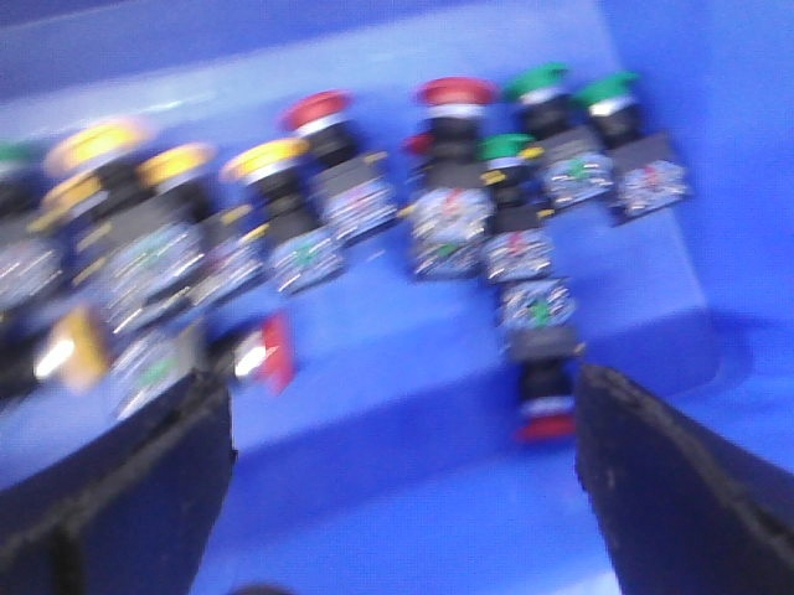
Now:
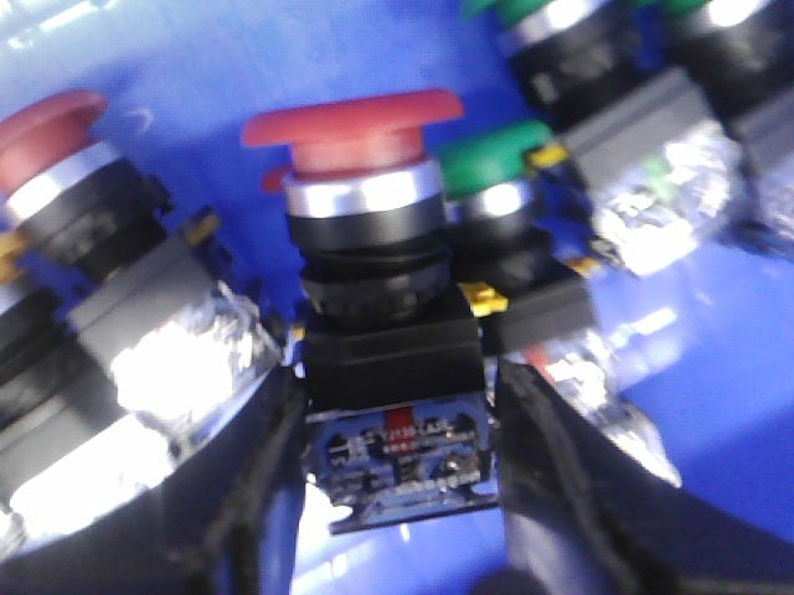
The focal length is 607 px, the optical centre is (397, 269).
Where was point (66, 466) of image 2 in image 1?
[292, 242]
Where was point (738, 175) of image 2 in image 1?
[611, 174]
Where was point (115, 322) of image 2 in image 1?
[329, 184]
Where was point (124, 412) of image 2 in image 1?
[322, 226]
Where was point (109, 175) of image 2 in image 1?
[342, 126]
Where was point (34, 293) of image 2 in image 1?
[295, 170]
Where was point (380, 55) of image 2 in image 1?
hidden
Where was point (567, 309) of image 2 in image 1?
[528, 218]
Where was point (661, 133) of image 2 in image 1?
[576, 149]
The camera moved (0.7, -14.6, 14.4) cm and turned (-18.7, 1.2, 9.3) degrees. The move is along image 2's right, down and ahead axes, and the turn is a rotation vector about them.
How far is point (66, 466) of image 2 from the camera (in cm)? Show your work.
Same point in image 1: (292, 242)
Lens distortion: small
With the camera's turn undone = (292, 242) rotated by (18.7, -1.2, -9.3) degrees = (251, 54)
Shift in y = 54 - 466 = -412 px
Pixels from centre = 54 - 269 = -215 px
Depth = (focal length * move down - pixels from centre * move ahead) / shift = (607 * (-14.6) - (-215) * 14.4) / (-412) = (-8862.2 - (-3096)) / (-412) = -5766.2 / (-412) = 14.0 cm
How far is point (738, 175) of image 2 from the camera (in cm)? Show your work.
Same point in image 1: (611, 174)
Lens distortion: small
With the camera's turn undone = (611, 174) rotated by (18.7, -1.2, -9.3) degrees = (585, -84)
Shift in y = -84 - 175 = -259 px
Pixels from centre = -84 - 269 = -353 px
Depth = (focal length * move down - pixels from centre * move ahead) / shift = (607 * (-14.6) - (-353) * 14.4) / (-259) = (-8862.2 - (-5083.2)) / (-259) = -3779 / (-259) = 14.6 cm
